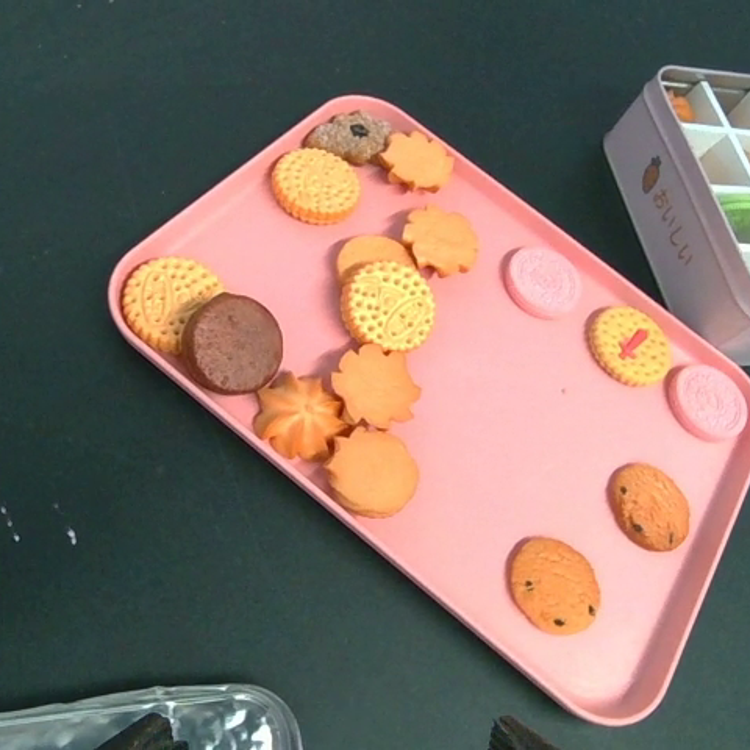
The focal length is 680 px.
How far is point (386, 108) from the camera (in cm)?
39.9
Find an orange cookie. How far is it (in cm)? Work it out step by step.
Location: (439, 235)
Opposite edges: (403, 229), (477, 254)
Apparent size = sqrt((477 - 403)^2 + (254 - 229)^2) = 78 px
Actual size ≈ 4.2 cm
Depth = focal length * actual size / apparent size = 680 * 4.2 / 78 = 36.6 cm
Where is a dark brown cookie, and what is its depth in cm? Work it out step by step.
Location: (232, 347)
Opposite edges: (182, 342), (282, 342)
Apparent size = 282 - 182 = 100 px
Actual size ≈ 4.4 cm
Depth = focal length * actual size / apparent size = 680 * 4.4 / 100 = 29.9 cm
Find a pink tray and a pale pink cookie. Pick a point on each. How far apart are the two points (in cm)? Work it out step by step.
Pink tray: pixel (527, 428), depth ≈ 33.7 cm
Pale pink cookie: pixel (705, 399), depth ≈ 36.6 cm
Difference across the image ≈ 10.6 cm
Depth difference = 36.6 - 33.7 = 2.9 cm
Straight-line distance = sqrt(difference across the image^2 + depth difference^2) = sqrt(10.6^2 + 2.9^2) = 11.0 cm
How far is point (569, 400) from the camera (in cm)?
35.1
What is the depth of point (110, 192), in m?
0.34
